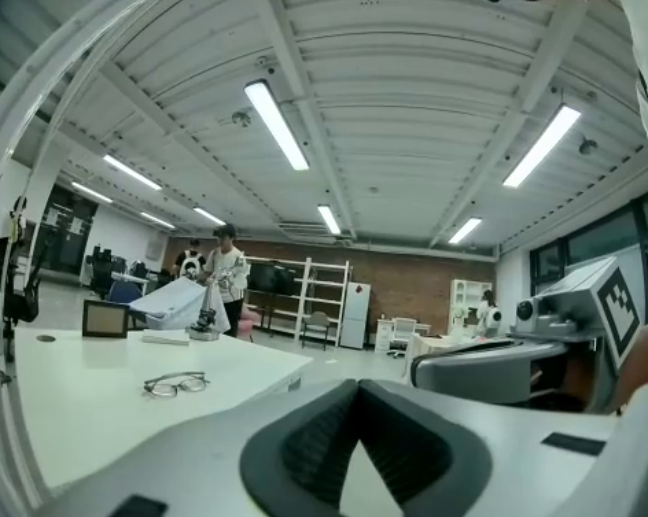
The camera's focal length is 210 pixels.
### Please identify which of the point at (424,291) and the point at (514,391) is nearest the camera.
The point at (514,391).

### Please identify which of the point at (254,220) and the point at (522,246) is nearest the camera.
The point at (522,246).

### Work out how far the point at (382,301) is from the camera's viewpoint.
4.64 meters.

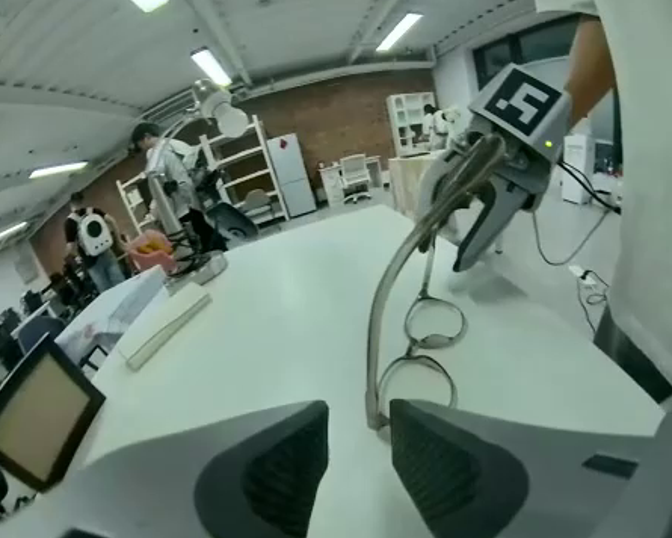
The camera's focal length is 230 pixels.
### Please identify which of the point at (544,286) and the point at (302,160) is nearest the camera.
The point at (544,286).

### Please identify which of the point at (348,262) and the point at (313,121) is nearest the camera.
The point at (348,262).

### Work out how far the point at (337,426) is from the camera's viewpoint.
0.14 meters.

